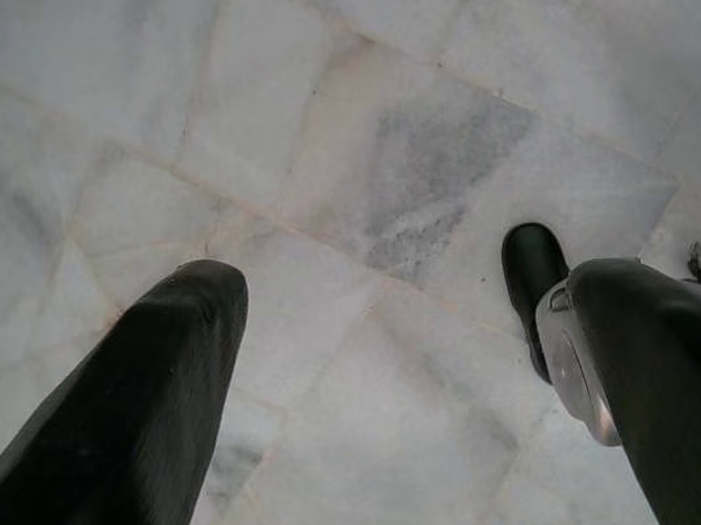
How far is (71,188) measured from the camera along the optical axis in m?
0.721

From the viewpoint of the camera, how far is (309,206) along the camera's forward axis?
2.144 ft

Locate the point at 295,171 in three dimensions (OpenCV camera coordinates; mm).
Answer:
(-67, -113, 652)

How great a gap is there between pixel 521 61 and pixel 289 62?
27.7cm

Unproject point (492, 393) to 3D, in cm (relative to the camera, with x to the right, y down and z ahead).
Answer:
(17.7, 16.3, 64.0)

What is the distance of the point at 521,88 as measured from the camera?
587 millimetres

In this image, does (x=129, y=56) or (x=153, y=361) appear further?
(x=129, y=56)

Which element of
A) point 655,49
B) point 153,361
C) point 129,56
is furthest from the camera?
point 129,56

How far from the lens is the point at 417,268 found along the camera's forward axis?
2.091ft

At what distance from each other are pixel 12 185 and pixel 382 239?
520mm

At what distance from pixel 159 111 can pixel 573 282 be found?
2.197 ft

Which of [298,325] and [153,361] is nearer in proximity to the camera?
[153,361]

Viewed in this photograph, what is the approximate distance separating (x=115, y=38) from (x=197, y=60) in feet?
0.383

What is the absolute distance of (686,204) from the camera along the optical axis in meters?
0.569

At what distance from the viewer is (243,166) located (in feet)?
2.181

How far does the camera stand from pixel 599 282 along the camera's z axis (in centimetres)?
9.4

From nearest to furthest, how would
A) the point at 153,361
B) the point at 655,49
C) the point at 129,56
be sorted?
the point at 153,361, the point at 655,49, the point at 129,56

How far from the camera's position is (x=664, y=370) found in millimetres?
70

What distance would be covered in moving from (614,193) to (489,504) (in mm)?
419

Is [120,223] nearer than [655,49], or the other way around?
[655,49]

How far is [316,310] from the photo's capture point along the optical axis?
2.203ft

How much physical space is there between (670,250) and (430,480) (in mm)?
409

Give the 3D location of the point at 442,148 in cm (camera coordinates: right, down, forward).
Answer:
(11.1, -13.6, 61.2)
